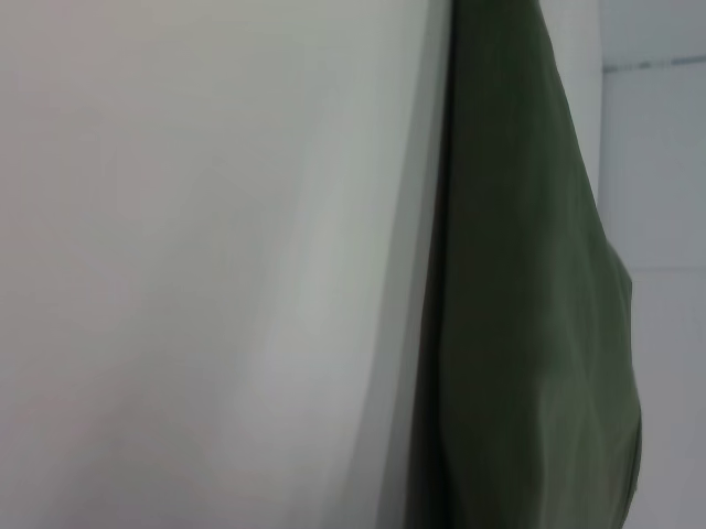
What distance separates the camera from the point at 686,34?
1.070m

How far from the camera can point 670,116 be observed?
1.078 meters

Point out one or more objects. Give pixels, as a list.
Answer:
- bare table (222, 277)
- shirt (519, 332)

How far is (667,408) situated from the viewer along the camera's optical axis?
0.875 metres

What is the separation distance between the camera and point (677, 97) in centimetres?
108.8

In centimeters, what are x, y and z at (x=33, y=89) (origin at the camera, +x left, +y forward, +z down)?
(4.0, 8.6, -2.3)

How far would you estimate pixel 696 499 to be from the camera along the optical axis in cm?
81.3

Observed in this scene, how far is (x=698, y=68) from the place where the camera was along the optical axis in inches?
43.15

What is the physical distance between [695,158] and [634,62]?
215mm

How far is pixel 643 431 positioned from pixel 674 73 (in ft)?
1.970

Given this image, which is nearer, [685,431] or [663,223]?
[685,431]

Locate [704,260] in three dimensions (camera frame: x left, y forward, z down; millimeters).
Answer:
(-501, 948, -11)

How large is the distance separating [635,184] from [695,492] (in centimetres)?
46.2

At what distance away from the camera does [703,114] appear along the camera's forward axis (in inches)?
41.58

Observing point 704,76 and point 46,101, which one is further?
point 704,76

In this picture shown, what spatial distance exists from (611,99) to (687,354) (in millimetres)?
463

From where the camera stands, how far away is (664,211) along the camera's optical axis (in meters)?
1.007

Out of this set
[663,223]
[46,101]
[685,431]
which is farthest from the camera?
[663,223]
